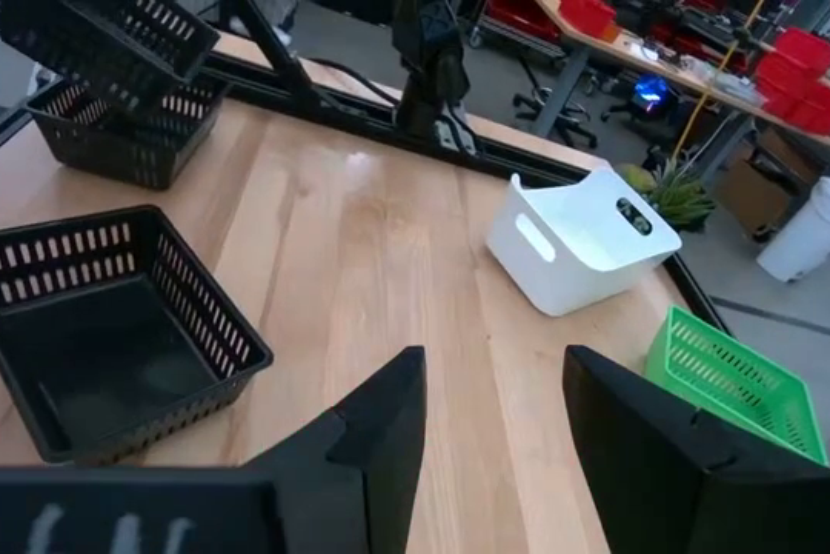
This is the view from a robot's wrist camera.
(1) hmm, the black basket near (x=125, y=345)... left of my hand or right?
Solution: left
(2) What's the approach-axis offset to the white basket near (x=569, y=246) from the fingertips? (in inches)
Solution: roughly 13.0 in
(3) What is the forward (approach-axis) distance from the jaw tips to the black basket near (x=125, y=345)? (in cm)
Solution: roughly 18.2 cm
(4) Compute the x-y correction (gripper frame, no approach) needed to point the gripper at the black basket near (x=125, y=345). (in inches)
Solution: left 8.5 in, down 3.7 in
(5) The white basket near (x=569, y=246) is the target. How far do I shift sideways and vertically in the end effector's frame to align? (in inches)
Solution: right 3.9 in, down 2.9 in
